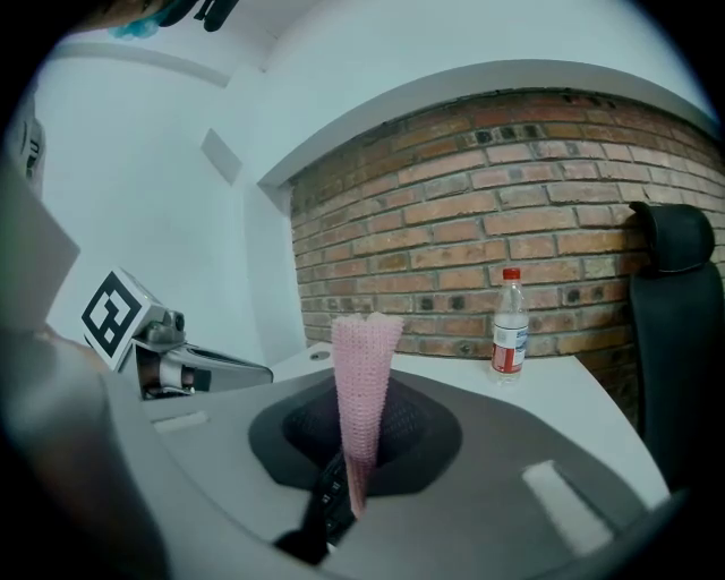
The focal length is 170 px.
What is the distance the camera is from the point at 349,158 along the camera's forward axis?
0.514 metres

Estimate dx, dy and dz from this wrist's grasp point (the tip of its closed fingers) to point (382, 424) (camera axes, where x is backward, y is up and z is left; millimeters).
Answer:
(33, -20, -17)

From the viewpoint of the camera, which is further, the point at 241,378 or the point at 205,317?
the point at 205,317

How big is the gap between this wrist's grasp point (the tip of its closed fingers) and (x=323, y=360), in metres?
0.442

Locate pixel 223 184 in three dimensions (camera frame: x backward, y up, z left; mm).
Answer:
(-516, 397, 553)

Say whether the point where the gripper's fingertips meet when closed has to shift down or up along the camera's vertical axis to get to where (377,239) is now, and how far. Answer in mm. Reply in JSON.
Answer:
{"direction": "up", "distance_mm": 181}

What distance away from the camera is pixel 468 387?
10.91 inches

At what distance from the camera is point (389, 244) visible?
474mm

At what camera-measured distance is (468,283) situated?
14.72 inches

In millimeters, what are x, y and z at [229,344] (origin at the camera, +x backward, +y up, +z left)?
(-481, -211, 453)

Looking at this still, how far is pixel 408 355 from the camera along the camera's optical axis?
1.532ft

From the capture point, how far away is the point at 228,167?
20.30 inches

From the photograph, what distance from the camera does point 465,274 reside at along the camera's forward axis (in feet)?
1.236

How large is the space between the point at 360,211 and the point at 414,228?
181 mm

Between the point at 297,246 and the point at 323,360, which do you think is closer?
the point at 323,360

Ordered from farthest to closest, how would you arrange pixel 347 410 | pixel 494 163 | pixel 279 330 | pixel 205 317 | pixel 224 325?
1. pixel 279 330
2. pixel 224 325
3. pixel 205 317
4. pixel 494 163
5. pixel 347 410

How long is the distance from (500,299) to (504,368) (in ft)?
0.426

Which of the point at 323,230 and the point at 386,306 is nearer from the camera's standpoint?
the point at 386,306

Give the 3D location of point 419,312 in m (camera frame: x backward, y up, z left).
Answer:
(-0.444, -0.077, -0.154)

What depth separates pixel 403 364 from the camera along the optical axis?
42.0 centimetres

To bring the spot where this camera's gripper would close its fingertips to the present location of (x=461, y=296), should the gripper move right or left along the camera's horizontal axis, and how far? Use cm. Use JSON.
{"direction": "right", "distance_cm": 25.0}

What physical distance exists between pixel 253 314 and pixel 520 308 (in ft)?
2.461

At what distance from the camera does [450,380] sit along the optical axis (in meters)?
0.318

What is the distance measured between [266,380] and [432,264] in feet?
1.351

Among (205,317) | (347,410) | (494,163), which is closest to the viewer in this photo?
(347,410)

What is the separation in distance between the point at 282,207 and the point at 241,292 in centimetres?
39.5

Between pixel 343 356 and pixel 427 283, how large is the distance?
1.297 feet
